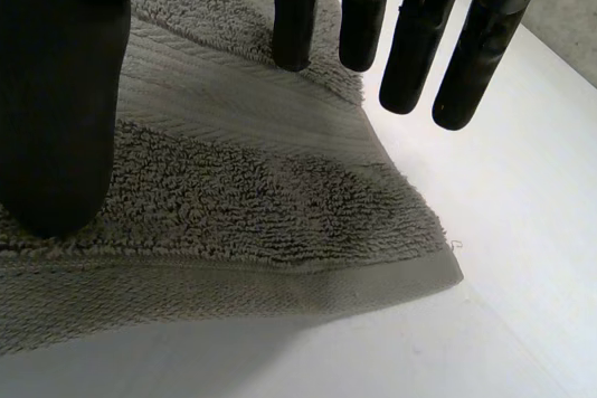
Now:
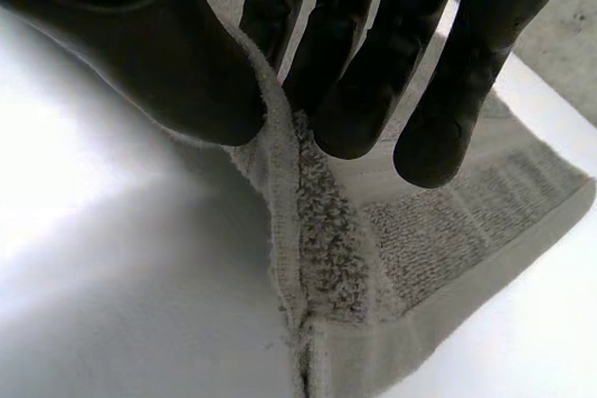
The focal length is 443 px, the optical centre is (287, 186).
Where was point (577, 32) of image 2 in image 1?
out of view
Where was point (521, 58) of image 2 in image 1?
[553, 50]
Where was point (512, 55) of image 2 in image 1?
[545, 47]
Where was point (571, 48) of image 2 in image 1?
out of view
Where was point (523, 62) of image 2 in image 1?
[556, 53]
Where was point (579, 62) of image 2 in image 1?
out of view
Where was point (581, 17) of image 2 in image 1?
out of view
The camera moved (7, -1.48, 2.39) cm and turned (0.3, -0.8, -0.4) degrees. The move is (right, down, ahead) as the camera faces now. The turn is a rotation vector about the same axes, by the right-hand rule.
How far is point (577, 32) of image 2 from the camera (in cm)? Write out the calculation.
Same point in image 1: out of view, so can't triangulate
Estimated depth ≈ 53.4 cm
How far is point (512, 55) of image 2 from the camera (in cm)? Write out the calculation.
Same point in image 1: (545, 47)
Lens distortion: small
With the camera's turn undone = (545, 47) rotated by (-0.3, 0.8, 0.4) degrees = (554, 50)
Disparity in x = 554 - 512 = 42 px
Pixels from centre = 554 - 287 = 267 px
Depth = (focal length × move right - pixels from centre × move ahead) / disparity = (443 × 7 - 267 × 2.39) / 42 = (3101 - 638.13) / 42 = 2462.87 / 42 = 58.6 cm
